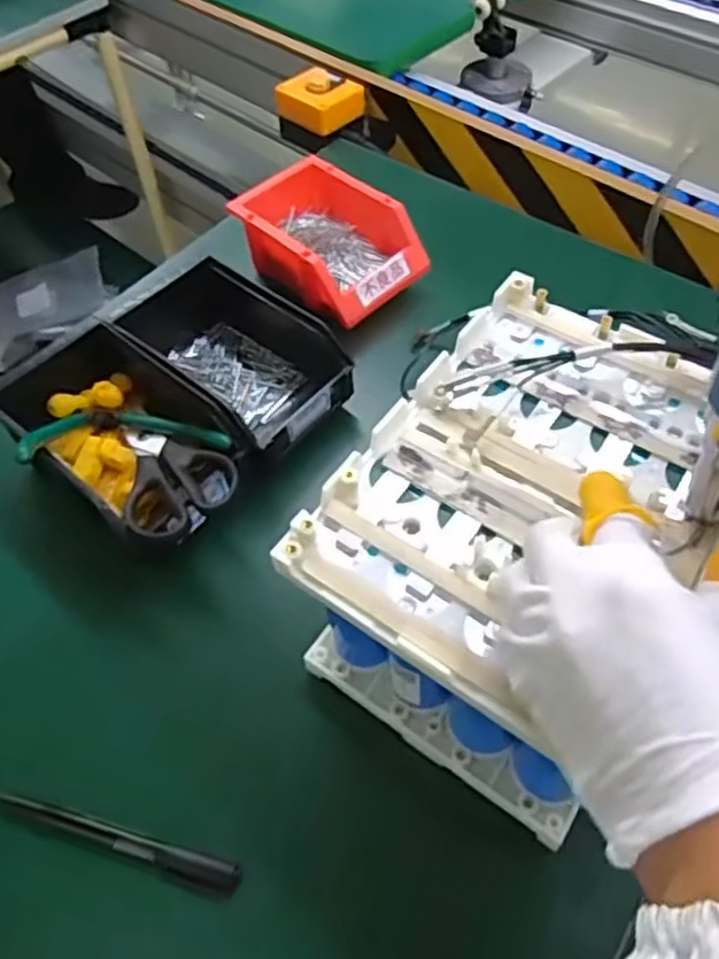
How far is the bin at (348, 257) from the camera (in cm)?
69.5
